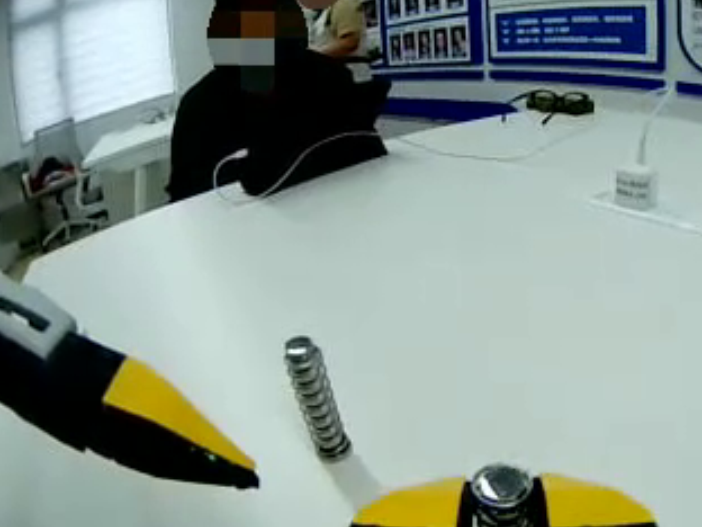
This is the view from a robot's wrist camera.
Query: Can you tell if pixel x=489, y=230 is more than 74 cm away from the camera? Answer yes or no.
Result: no
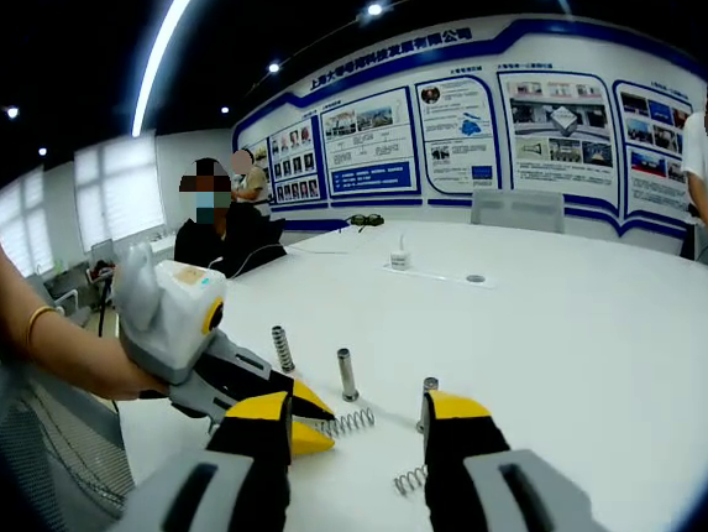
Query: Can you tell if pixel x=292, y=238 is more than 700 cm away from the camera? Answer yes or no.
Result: no
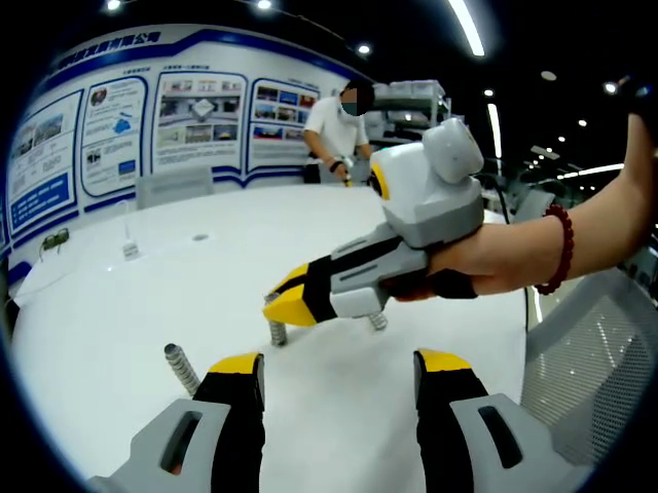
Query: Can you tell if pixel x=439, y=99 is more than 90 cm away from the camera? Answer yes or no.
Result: yes
